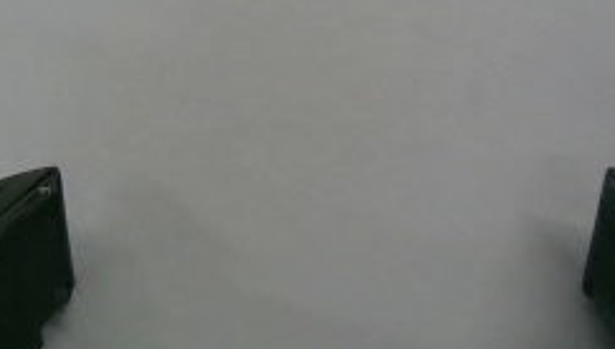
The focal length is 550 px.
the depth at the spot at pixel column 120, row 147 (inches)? 4.4 inches
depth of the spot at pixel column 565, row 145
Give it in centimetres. 12.2 centimetres
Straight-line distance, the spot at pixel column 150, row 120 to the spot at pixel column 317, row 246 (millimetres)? 45 millimetres
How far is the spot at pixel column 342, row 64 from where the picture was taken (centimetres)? 12.6 centimetres
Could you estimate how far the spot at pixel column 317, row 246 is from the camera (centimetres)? 10.8 centimetres
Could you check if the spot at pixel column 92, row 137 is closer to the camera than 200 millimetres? Yep
